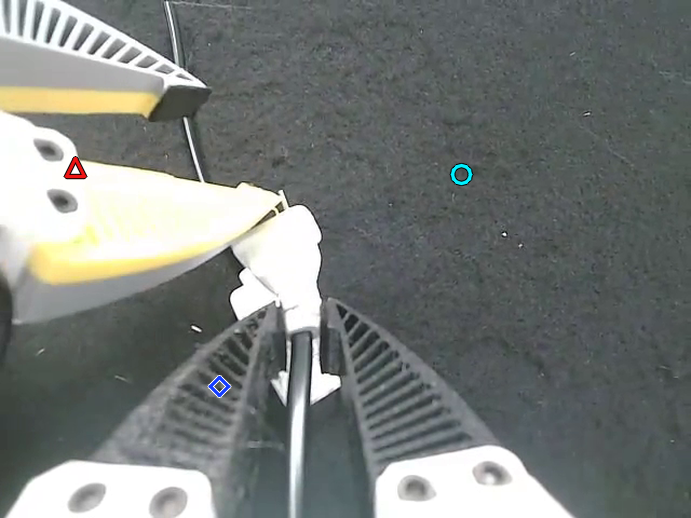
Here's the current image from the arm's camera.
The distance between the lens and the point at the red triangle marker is 0.09 meters.
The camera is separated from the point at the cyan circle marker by 0.23 meters.
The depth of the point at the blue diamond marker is 0.09 meters.
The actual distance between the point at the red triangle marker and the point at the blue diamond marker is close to 0.05 meters.
